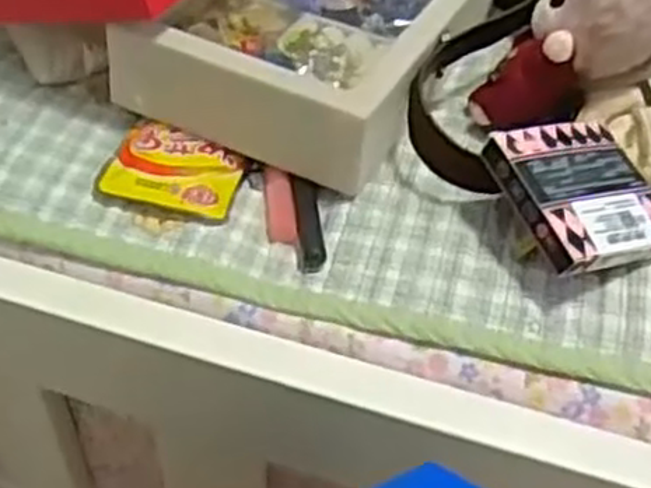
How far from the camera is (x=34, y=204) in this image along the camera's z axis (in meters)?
0.472

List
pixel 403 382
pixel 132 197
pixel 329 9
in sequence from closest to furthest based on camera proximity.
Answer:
pixel 403 382 < pixel 132 197 < pixel 329 9

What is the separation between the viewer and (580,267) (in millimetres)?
421

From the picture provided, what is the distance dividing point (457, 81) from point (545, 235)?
17.1 cm

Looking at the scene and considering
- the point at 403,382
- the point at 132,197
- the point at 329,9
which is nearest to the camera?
the point at 403,382

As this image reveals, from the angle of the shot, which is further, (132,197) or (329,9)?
(329,9)

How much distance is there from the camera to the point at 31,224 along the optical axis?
1.531 ft

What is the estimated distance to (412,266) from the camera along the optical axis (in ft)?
1.499

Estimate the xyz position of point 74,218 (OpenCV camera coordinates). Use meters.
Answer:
(-0.127, -0.013, 0.469)

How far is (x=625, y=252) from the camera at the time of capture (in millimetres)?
433

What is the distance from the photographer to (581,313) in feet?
1.440

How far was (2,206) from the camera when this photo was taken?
0.472m

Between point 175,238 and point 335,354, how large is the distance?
98 mm

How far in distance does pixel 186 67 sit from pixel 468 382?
20.9 cm

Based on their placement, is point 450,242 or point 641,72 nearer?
point 450,242

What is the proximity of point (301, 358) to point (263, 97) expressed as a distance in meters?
0.131

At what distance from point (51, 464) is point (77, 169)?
0.210 m

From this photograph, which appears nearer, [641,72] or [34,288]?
[34,288]

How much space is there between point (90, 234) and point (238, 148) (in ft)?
0.305

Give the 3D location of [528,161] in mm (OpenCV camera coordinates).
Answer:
(91, -37, 440)

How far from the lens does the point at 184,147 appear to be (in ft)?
1.631

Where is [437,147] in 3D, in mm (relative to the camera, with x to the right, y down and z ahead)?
(54, -47, 469)

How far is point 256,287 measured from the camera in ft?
1.476
